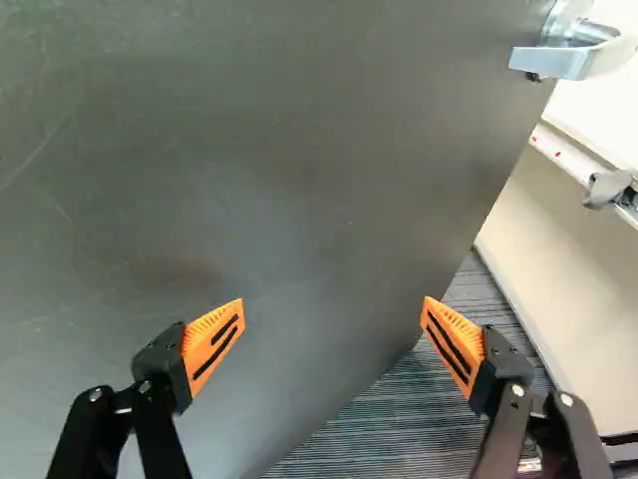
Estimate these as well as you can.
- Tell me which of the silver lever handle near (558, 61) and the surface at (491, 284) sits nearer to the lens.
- the silver lever handle near (558, 61)
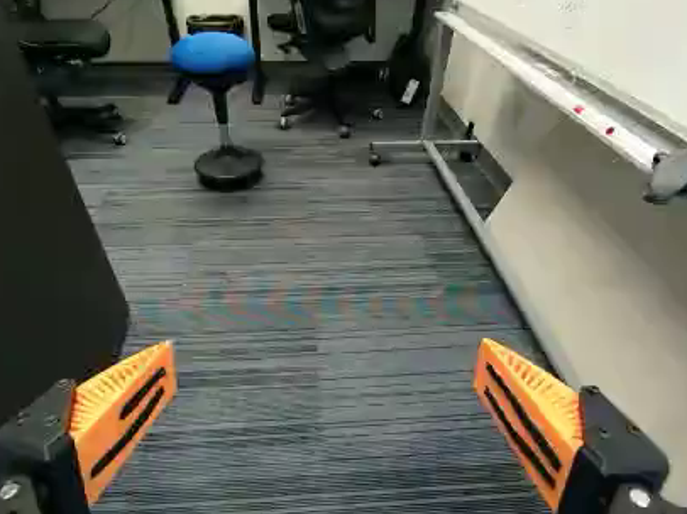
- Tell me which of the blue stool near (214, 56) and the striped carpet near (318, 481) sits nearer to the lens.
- the striped carpet
